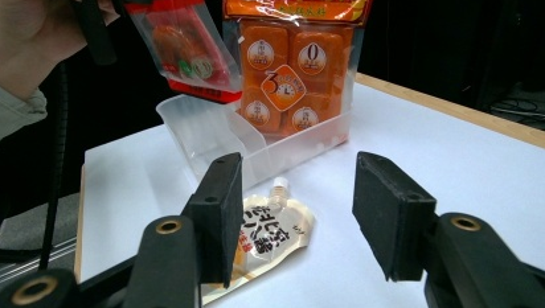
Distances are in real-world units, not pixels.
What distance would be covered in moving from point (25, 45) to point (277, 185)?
298 mm

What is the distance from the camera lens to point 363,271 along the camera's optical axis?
240mm

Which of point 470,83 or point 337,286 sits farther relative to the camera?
point 470,83

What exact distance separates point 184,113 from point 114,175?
141 mm

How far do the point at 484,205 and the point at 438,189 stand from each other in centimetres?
4.2

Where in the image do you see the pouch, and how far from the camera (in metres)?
(259,245), 0.262 metres

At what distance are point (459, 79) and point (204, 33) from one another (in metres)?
1.61

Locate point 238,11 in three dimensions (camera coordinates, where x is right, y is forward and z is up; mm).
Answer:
(-43, 366, 182)

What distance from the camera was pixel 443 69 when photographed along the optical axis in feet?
4.76

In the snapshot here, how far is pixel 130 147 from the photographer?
48.0cm

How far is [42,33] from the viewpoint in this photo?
0.29 meters

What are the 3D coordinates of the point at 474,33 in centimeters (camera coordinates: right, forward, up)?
(92.9, 131.0, 55.5)

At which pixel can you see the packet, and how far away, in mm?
(183, 46), 241 mm

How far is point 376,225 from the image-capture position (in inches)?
3.39

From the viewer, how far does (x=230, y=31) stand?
0.38 metres

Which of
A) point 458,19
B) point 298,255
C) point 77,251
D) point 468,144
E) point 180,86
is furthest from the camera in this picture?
point 458,19

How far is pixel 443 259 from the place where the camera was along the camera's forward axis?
0.06 meters

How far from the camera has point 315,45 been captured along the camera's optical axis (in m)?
0.35

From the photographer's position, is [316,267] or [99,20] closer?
[316,267]
